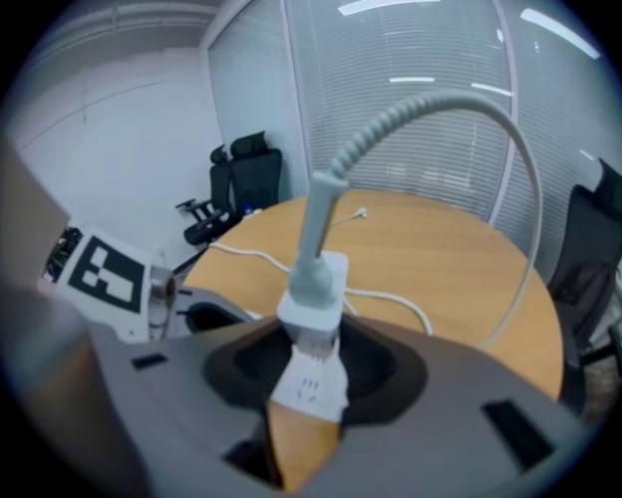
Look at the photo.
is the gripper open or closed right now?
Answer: It's closed around a white plug-like block.
Estimate the camera's range to pixel <417, 236>.
Answer: 35.7 cm
hey which is further back, the white charger at <317, 285> or pixel <224, 250>
Answer: Pixel <224, 250>
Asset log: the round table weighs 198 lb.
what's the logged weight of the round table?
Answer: It's logged at 198 lb.
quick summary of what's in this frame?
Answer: A gripper holds a white block with a cable attached over a round wooden-topped table, with black office chairs and a glass partition behind.
farther from camera: pixel <400, 135> than pixel <318, 258>? (Y/N)
Answer: Y
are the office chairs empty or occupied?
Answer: The chairs are empty.
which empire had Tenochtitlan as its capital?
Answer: The Aztec Empire
Camera-wise, pixel <362, 271> or pixel <216, 172>, which is closer?
Answer: Pixel <362, 271>
